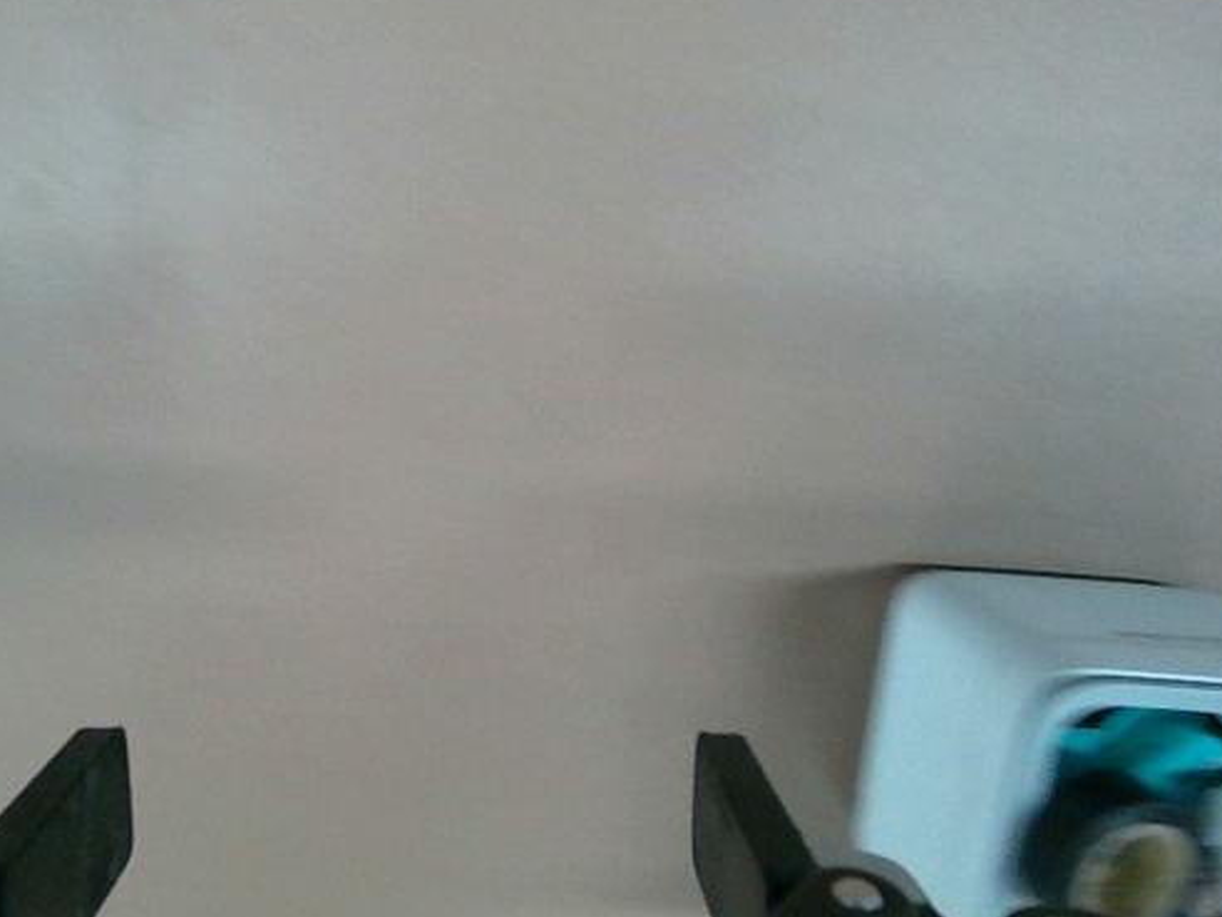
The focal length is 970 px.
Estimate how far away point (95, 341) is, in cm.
40.1
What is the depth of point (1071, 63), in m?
0.368
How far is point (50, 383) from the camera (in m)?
0.405
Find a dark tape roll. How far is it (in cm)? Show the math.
Pixel: (1106, 848)
Endpoints: (1035, 823), (1196, 872)
Size in the image = √((1196 − 1035)² + (872 − 823)²) = 168 px
Physical size ≈ 5.4 cm
Depth = focal length × physical size / size in the image = 970 × 5.4 / 168 = 31.2 cm
